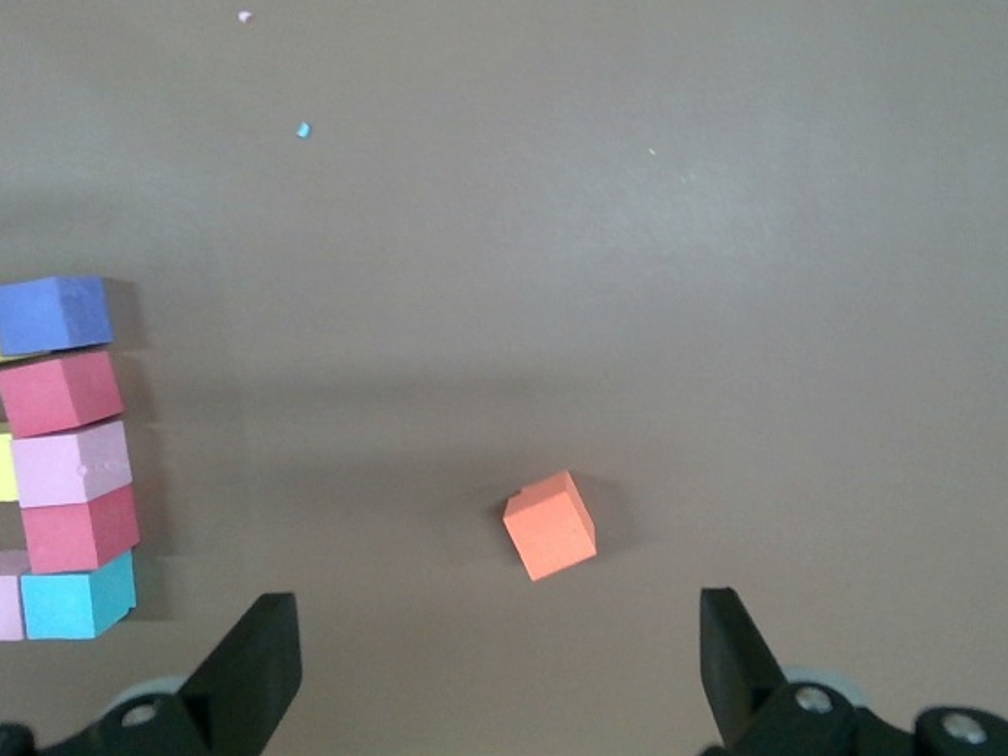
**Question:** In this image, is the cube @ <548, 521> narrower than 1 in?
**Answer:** No.

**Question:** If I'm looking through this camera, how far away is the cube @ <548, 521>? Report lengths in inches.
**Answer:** Roughly 22 in.

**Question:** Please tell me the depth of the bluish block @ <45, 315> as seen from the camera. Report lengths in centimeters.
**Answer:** Approximately 57 cm.

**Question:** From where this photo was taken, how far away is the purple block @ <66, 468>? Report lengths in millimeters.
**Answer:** Roughly 574 mm from the viewpoint.

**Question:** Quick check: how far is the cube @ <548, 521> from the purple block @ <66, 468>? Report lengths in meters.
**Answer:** Roughly 0.41 m in a straight line.

